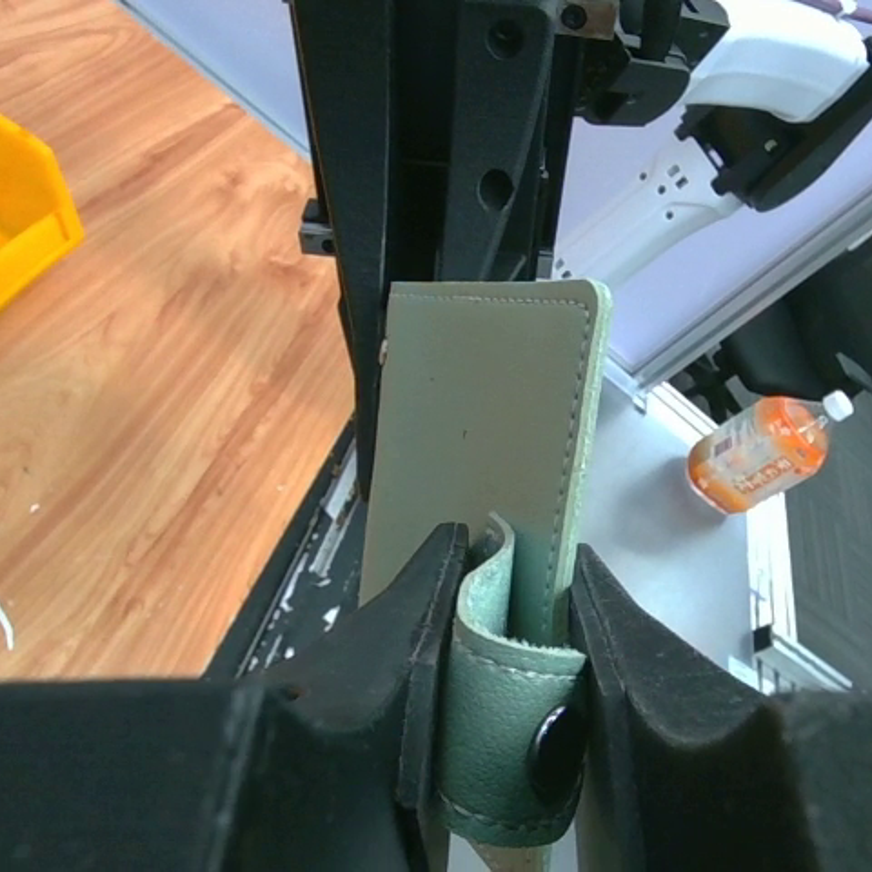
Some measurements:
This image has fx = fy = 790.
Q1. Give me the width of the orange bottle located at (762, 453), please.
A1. 10.4 cm

